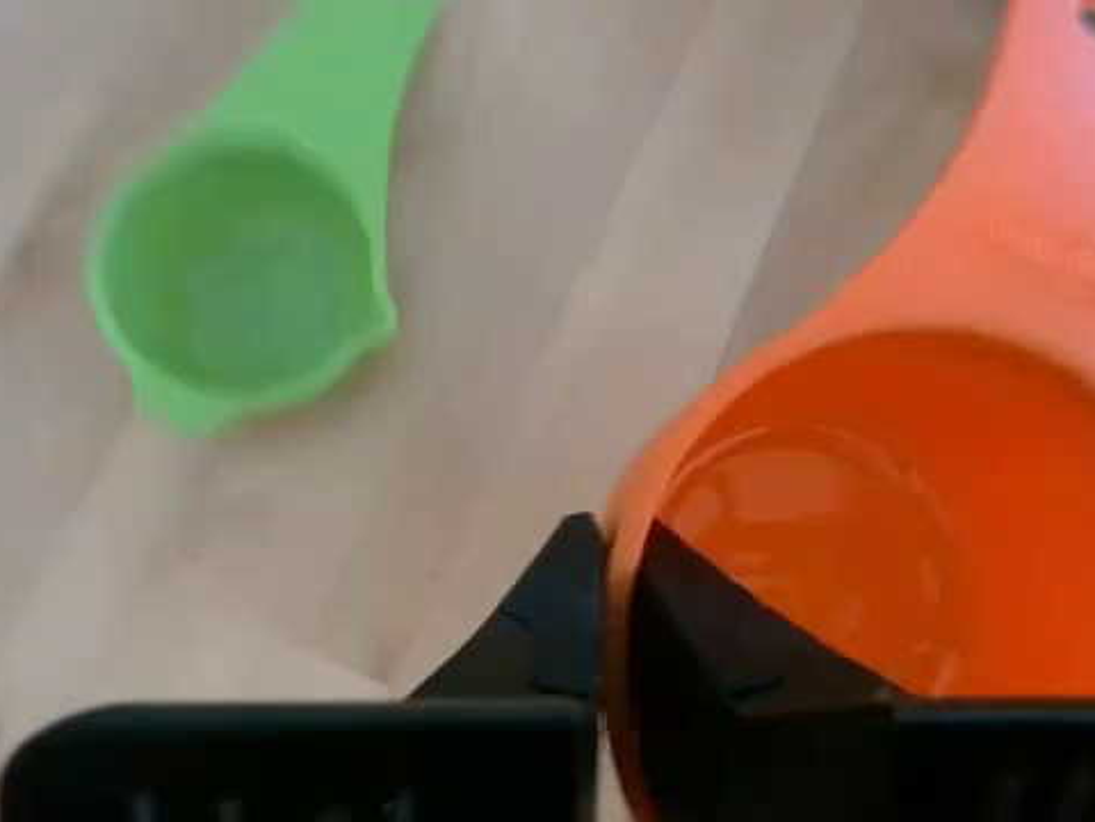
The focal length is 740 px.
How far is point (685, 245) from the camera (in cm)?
21.9
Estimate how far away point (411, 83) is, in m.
0.21
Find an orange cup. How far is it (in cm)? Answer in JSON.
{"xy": [941, 476], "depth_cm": 11.8}
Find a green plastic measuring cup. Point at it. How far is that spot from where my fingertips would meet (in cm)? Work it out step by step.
Where the fingertips would meet: at (608, 547), depth ≈ 11.0 cm
Green plastic measuring cup: at (238, 254), depth ≈ 19.6 cm
Ahead = object depth - fingertip depth = 19.6 - 11.0 = 8.6 cm
Right of the fingertips ≈ -9.0 cm
Down from the fingertips ≈ -6.3 cm
Distance = sqrt(ahead^2 + right^2 + down^2) = sqrt(8.6^2 + (-9.0)^2 + (-6.3)^2) = 14.0 cm
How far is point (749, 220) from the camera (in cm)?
22.2
